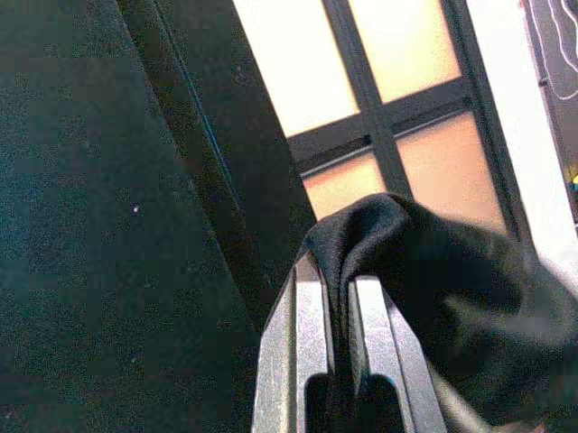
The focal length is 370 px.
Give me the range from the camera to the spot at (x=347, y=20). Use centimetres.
about 71.4 centimetres
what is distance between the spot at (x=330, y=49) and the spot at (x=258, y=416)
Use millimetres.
about 733 millimetres
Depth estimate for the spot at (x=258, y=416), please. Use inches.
about 2.5 inches
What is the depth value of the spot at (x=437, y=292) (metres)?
about 0.107 metres
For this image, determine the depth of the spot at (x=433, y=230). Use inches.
about 4.1 inches
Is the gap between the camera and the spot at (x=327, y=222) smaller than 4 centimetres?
no
